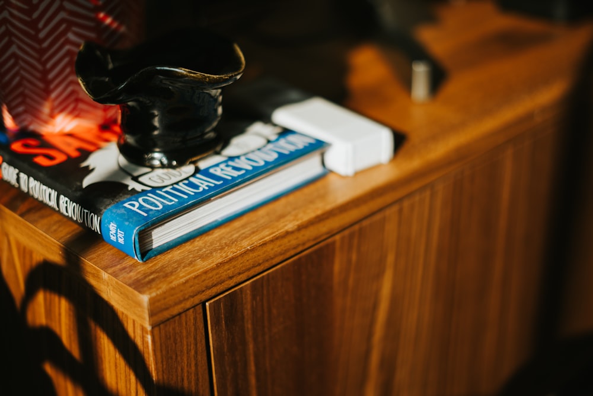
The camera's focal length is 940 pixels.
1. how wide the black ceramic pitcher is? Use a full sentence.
Side to side, the width of the black ceramic pitcher is about 9.7 cm.
